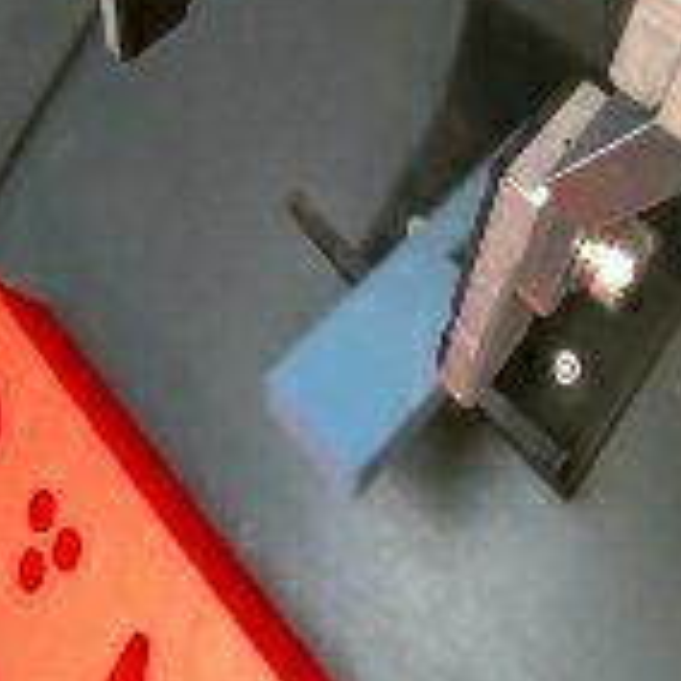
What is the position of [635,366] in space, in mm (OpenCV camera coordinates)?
(112, 7, 305)

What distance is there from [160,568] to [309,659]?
0.234ft

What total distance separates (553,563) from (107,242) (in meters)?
0.255

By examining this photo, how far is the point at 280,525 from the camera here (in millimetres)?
345

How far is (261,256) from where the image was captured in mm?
372

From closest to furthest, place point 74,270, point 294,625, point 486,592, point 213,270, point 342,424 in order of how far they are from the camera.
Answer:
point 342,424 → point 486,592 → point 294,625 → point 213,270 → point 74,270

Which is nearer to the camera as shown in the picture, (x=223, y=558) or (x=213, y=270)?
(x=223, y=558)

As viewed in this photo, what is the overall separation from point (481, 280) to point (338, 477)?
11.9 cm

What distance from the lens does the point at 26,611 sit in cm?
32.0

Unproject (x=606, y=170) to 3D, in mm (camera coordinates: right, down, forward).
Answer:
(36, -17, 107)

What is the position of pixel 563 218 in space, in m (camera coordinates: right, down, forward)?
(0.033, -0.014, 0.116)

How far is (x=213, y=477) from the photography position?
359 mm

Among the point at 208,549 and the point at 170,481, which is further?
the point at 170,481

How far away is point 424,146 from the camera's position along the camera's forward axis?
0.349m

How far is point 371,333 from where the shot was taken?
0.254m

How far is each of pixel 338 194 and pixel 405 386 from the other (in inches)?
5.39

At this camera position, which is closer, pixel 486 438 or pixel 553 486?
pixel 553 486

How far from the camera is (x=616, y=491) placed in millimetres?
306

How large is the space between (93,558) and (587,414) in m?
0.207

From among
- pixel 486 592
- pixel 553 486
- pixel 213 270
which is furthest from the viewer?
pixel 213 270

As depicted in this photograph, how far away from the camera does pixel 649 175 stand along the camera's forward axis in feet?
0.346

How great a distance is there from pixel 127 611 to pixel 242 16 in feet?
0.785

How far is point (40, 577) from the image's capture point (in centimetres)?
33.4
